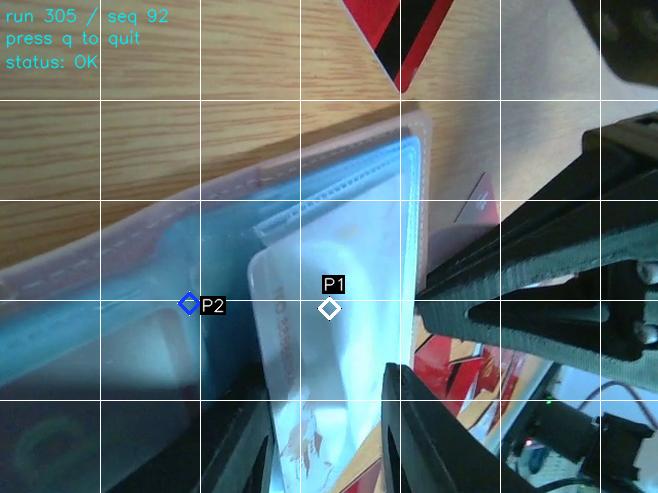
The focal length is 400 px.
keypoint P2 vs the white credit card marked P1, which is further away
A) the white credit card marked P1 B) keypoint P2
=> A) the white credit card marked P1
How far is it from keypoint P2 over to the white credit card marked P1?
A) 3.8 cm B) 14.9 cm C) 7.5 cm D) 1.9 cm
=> A) 3.8 cm
